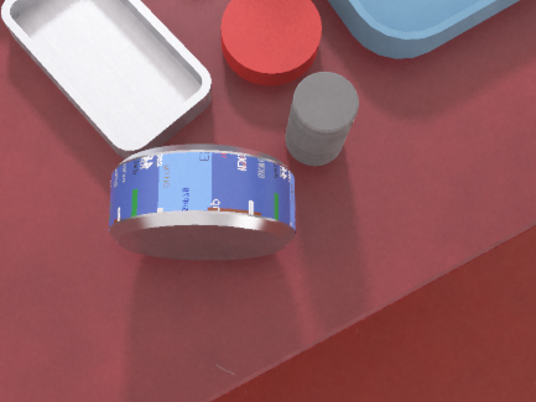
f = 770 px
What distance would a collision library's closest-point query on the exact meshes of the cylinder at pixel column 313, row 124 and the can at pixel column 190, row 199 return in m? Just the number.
0.022
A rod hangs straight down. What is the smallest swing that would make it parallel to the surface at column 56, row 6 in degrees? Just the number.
90
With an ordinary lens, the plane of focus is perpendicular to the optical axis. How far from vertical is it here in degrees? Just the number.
74
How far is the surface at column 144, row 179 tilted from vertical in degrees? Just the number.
56
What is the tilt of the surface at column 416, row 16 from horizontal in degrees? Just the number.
0
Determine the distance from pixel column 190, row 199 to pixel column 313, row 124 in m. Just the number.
0.079
